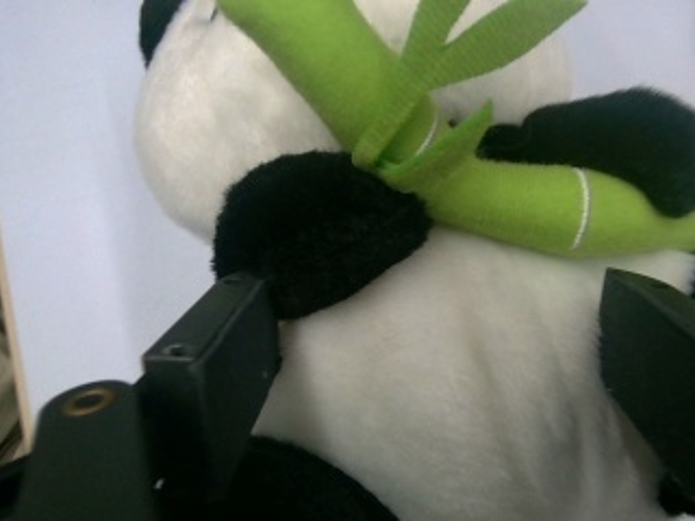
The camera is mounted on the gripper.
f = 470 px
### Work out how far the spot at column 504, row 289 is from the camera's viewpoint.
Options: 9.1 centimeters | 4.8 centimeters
9.1 centimeters

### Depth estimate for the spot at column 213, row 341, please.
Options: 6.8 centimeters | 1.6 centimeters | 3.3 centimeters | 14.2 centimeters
6.8 centimeters

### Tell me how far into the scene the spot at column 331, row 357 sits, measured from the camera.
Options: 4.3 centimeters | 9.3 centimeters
9.3 centimeters

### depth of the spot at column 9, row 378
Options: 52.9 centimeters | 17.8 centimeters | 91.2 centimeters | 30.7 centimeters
30.7 centimeters

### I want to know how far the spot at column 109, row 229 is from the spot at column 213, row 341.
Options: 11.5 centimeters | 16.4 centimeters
16.4 centimeters

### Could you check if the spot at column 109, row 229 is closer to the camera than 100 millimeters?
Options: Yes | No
No

